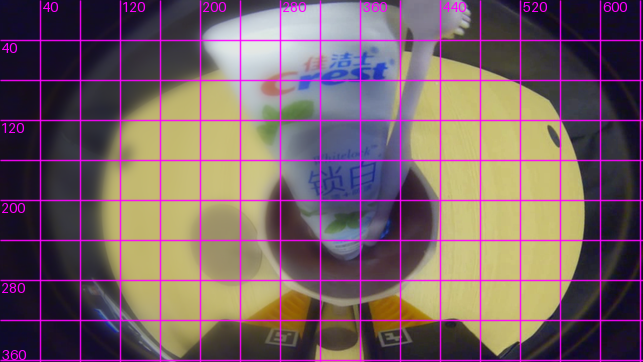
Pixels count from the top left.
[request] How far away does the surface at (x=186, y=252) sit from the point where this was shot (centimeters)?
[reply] 16.5 centimetres
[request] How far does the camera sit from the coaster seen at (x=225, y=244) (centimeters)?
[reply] 15.6 centimetres
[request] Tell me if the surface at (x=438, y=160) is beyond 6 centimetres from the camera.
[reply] yes
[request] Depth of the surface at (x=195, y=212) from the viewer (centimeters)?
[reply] 17.5 centimetres
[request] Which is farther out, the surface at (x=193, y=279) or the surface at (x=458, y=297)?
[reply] the surface at (x=193, y=279)
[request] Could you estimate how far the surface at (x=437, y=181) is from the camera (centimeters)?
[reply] 15.2 centimetres
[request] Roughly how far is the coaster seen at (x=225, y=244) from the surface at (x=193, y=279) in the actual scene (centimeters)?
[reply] 8.0 centimetres
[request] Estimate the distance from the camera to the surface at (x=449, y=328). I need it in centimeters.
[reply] 4.3 centimetres
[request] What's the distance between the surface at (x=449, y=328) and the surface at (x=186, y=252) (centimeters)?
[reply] 24.0 centimetres
